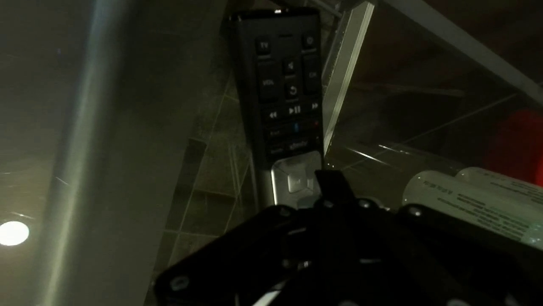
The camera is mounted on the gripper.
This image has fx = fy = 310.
1. Checking: how far is the point at (500, 60) from my camera right now in centimeters? Round it.
About 31 cm
2. Distance of the point at (258, 167) from the lens in centimeters? Round it.
About 17 cm
3. Distance of the point at (292, 105) from camera < 7.3 cm? (Y/N)
N
4. What's the depth of the point at (25, 283) in this frame in centimeters? Round it.
About 17 cm
